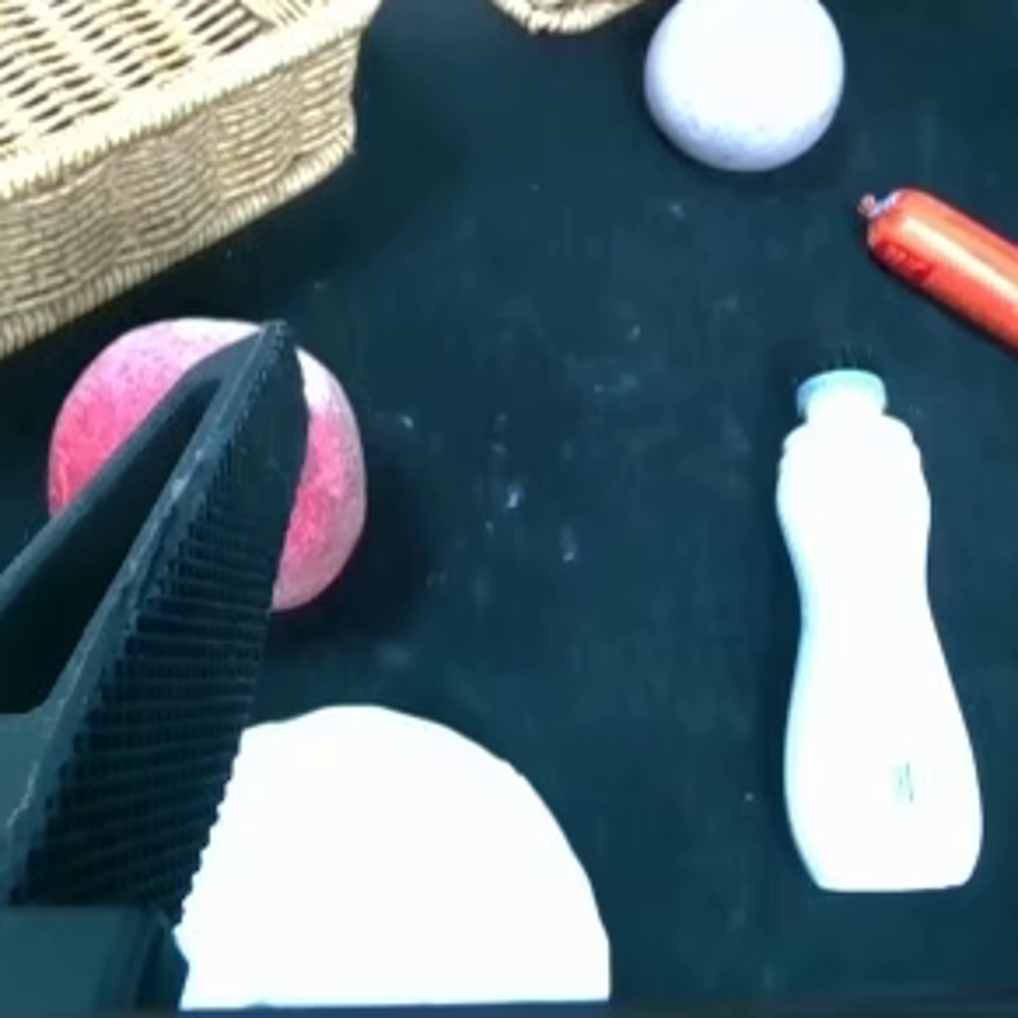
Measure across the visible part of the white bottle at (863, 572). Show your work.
Actual size ≈ 13.8 cm
Endpoints: (845, 371), (892, 890)
Size in pixels = √((892 − 845)² + (890 − 371)²) = 521 px
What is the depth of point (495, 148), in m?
0.36
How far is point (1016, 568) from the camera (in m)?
0.35
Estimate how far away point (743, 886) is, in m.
0.28
